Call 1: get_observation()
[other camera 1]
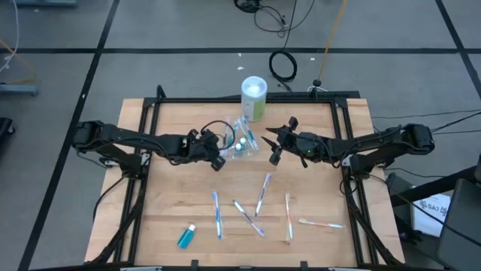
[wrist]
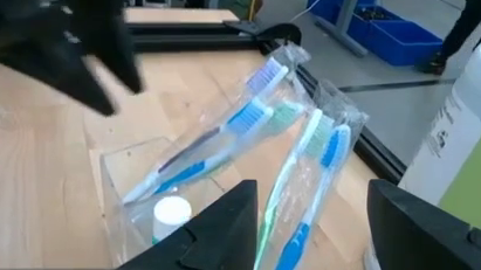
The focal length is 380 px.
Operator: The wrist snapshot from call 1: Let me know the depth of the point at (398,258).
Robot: 3.3 in
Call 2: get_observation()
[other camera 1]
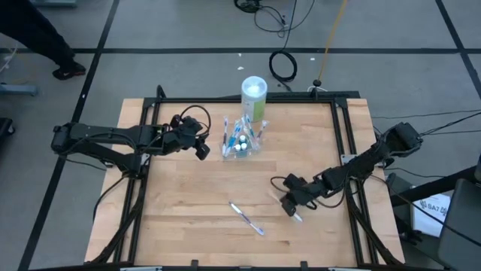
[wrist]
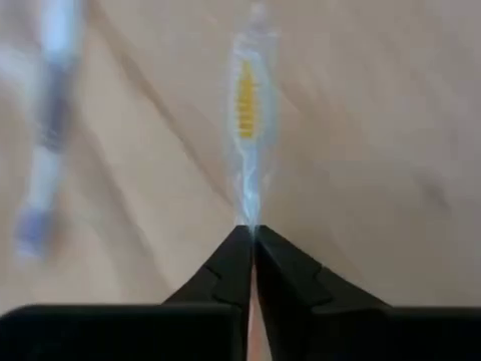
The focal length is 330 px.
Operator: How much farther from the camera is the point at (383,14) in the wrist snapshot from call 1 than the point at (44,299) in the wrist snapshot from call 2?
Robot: 119.3 in
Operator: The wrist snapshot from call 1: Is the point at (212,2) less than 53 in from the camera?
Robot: No
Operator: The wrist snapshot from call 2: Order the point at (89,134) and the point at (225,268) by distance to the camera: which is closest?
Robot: The point at (225,268)
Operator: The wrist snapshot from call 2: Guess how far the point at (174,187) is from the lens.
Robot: 5.9 in
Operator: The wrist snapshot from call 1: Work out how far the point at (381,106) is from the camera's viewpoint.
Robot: 91.5 in
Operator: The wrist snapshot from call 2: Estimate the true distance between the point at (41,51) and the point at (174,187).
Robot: 5.8 in
